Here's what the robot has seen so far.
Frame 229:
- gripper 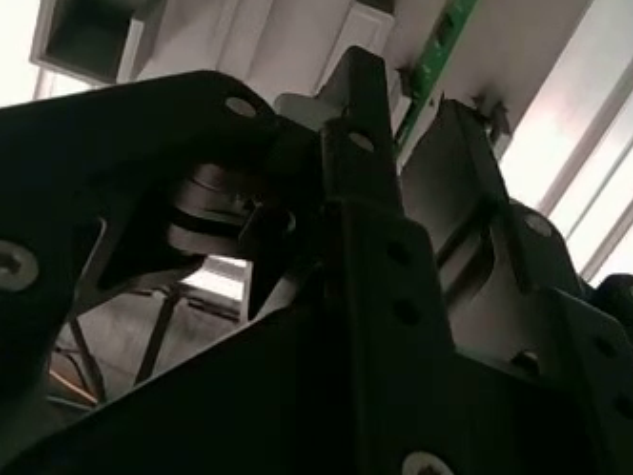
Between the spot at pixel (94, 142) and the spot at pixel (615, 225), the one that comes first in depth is the spot at pixel (94, 142).
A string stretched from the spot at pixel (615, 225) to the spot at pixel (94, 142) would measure 32 centimetres.
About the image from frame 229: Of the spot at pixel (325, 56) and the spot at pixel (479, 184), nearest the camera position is the spot at pixel (479, 184).
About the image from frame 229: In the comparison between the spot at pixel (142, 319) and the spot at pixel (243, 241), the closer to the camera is the spot at pixel (243, 241).
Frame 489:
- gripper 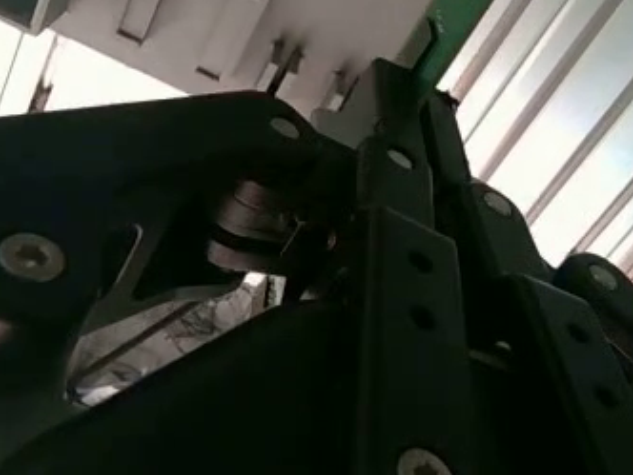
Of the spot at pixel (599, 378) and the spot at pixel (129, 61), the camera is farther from the spot at pixel (129, 61).
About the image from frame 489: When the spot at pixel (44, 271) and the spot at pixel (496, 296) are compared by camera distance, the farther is the spot at pixel (496, 296).
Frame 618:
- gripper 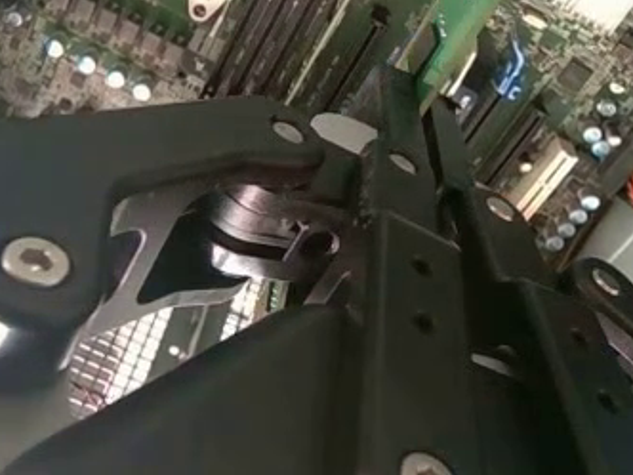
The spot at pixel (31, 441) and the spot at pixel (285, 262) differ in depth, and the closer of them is the spot at pixel (31, 441).
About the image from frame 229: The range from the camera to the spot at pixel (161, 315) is 144 centimetres.
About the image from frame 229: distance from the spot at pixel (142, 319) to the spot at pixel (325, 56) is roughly 125 centimetres
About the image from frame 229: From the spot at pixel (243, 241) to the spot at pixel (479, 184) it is 4 centimetres.
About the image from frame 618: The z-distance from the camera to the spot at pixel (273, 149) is 11 centimetres.
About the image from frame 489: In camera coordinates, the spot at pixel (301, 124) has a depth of 12 centimetres.
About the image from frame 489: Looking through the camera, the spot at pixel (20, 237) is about 8 centimetres away.
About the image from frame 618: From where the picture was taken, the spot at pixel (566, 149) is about 33 centimetres away.
